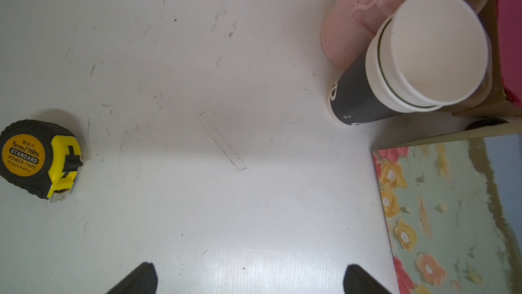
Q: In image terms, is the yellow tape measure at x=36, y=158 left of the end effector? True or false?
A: true
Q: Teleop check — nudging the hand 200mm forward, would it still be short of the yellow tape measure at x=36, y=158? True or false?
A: false
